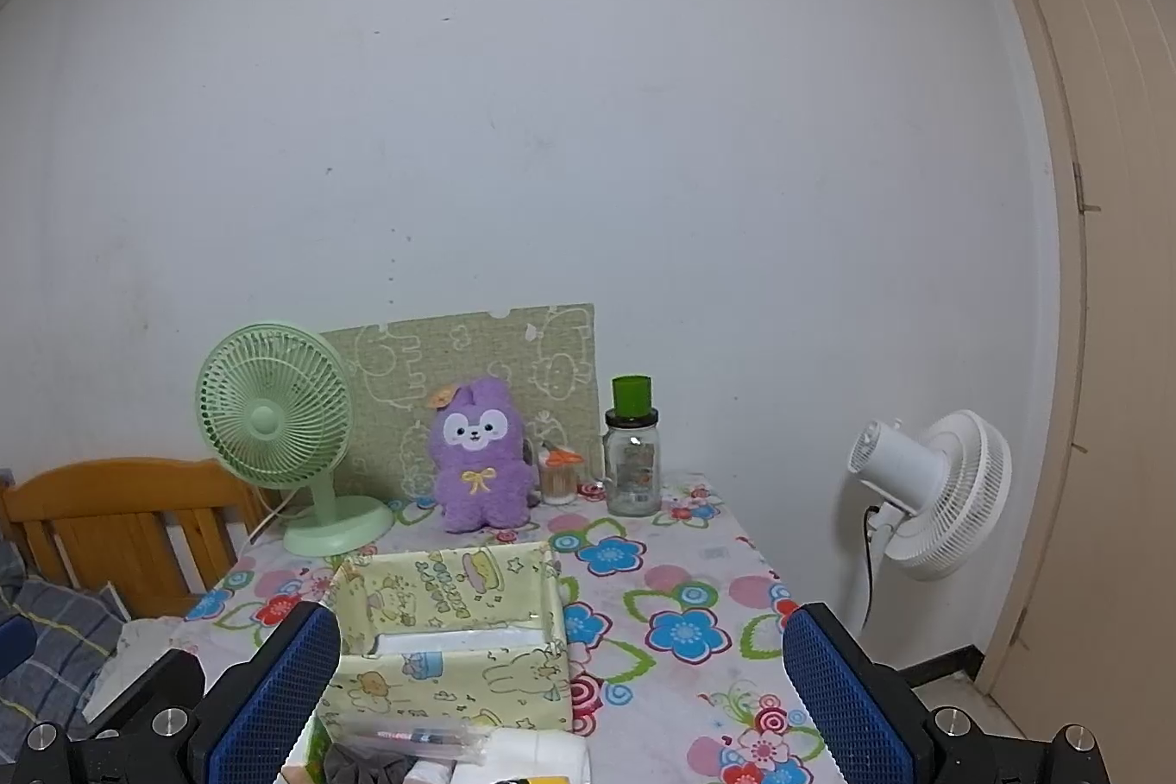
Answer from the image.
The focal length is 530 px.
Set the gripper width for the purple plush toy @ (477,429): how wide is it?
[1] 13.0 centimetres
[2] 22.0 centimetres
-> [1] 13.0 centimetres
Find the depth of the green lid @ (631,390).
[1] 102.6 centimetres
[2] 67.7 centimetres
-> [2] 67.7 centimetres
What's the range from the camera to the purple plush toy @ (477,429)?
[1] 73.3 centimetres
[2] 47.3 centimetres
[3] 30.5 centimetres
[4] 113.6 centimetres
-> [1] 73.3 centimetres
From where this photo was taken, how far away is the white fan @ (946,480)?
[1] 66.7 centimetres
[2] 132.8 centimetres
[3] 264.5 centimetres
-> [1] 66.7 centimetres
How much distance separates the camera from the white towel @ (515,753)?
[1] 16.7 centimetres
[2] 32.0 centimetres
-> [2] 32.0 centimetres
